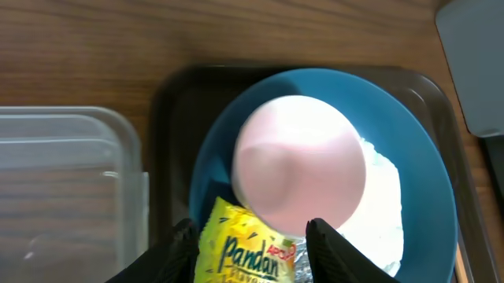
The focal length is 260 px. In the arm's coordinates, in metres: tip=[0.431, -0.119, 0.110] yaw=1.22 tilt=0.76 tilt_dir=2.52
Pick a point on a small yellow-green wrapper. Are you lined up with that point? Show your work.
Small yellow-green wrapper: at (239, 255)
Spot straight below the gripper: (223, 223)
Error right in the picture ≈ 0.011 m
Error up in the picture ≈ -0.019 m
Picture right, in the arm's axes = (cos(yaw), sin(yaw)) = (cos(1.22), sin(1.22)) = (0.344, 0.939)
Picture up, in the arm's axes = (-sin(yaw), cos(yaw)) = (-0.939, 0.344)
Move = error right · picture right + error up · picture up = 0.011 · (0.344, 0.939) + (-0.019) · (-0.939, 0.344) = (0.022, 0.004) m
New position = tip + move = (0.431, -0.119) + (0.022, 0.004) = (0.453, -0.115) m
Length of the move = √(0.022² + 0.004²) = 0.022 m
Lined up (within 0.02 m)? 0.022 ≥ 0.02, so no
